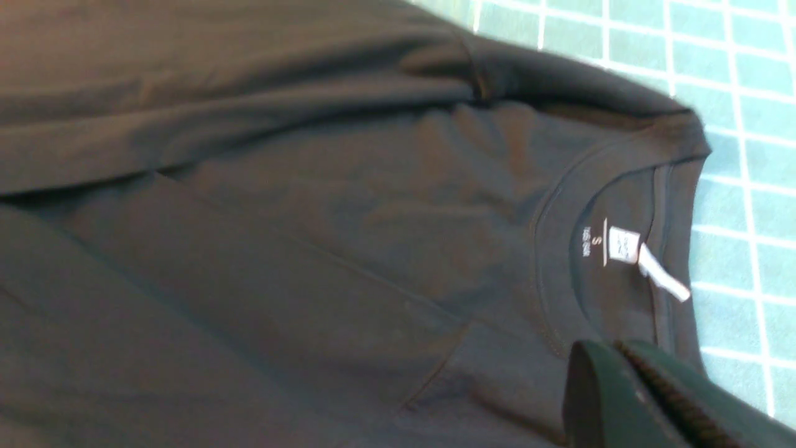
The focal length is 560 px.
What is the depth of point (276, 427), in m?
0.291
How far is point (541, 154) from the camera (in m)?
0.376
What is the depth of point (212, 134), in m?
0.354
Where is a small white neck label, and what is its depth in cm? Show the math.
Position in the image: (624, 244)
Endpoints: (607, 241), (639, 249)
Size in the image = sqrt((639 - 607)^2 + (249 - 241)^2) = 33 px
Physical size ≈ 2.0 cm
Distance from the camera = focal length * physical size / size in the image = 560 * 2.0 / 33 = 33.9 cm
